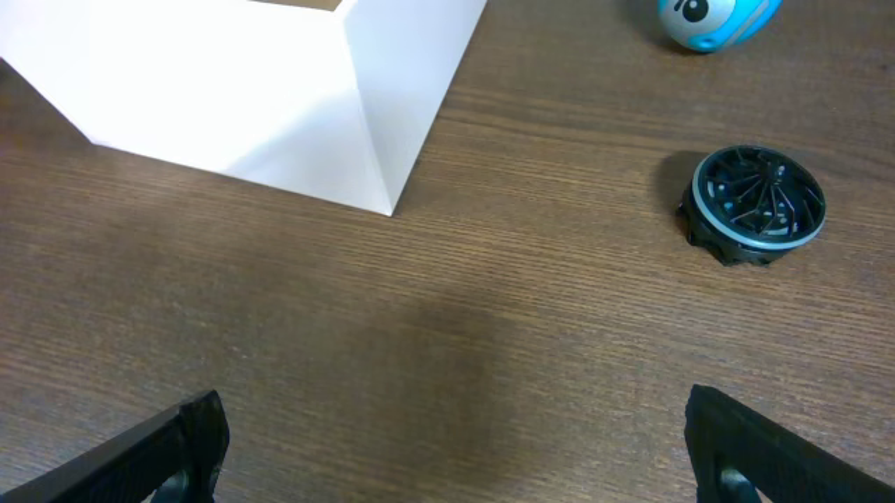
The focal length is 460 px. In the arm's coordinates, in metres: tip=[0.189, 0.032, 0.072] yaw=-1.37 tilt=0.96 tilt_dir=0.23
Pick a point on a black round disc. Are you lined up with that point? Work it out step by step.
Black round disc: at (757, 206)
Going straight down, the gripper lands at: (454, 458)
Offset right in the image ≈ 0.128 m
Offset up in the image ≈ 0.092 m
Image right, in the arm's axes = (cos(yaw), sin(yaw)) = (cos(-1.37), sin(-1.37)) = (0.199, -0.980)
Image up, in the arm's axes = (-sin(yaw), cos(yaw)) = (0.980, 0.199)
Move = offset right * image right + offset up * image up = 0.128 * (0.199, -0.980) + 0.092 * (0.980, 0.199) = (0.116, -0.107) m
Target = tip + move = (0.189, 0.032) + (0.116, -0.107) = (0.305, -0.075) m
Length of the move = sqrt(0.116^2 + (-0.107)^2) = 0.158 m
Lined up (within 0.02 m)? 0.158 >= 0.02, so no
